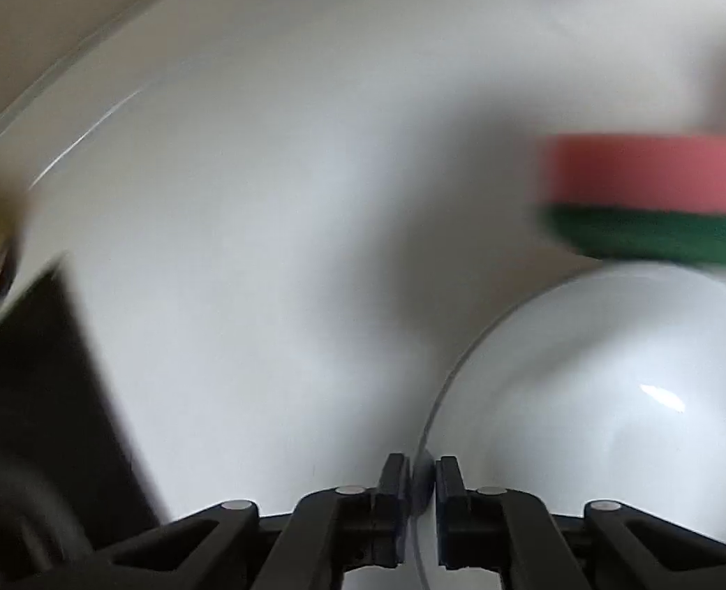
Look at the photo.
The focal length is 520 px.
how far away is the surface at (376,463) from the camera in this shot 23.2 centimeters.
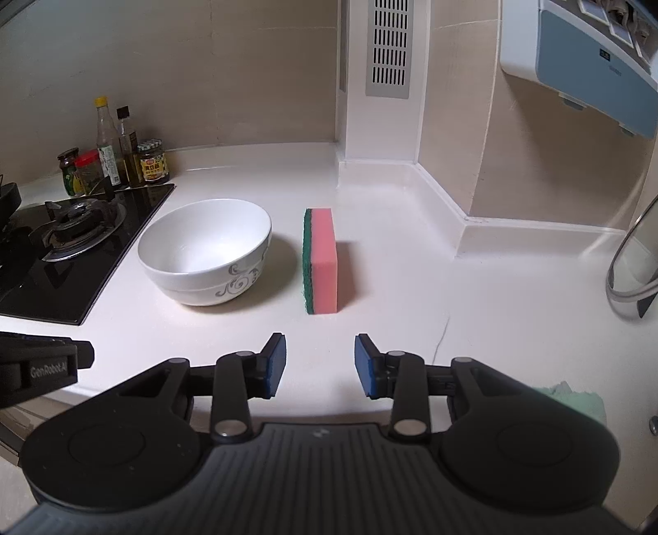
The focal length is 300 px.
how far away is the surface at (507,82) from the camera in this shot 27.1 centimeters.
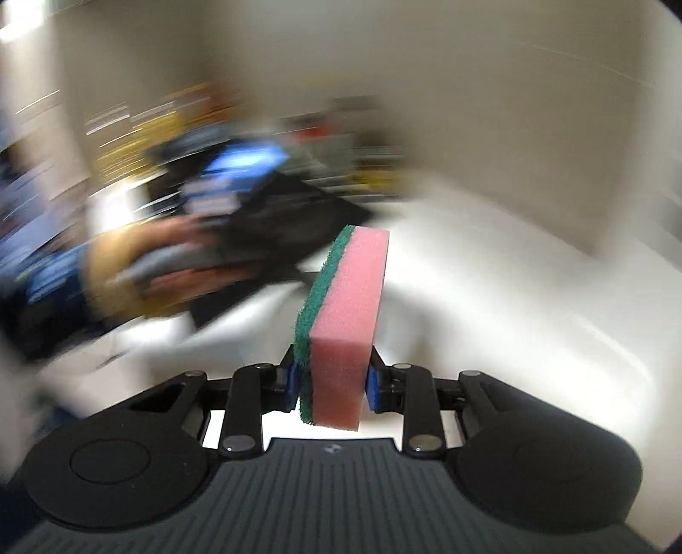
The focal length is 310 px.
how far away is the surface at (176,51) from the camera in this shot 84.4 centimeters.
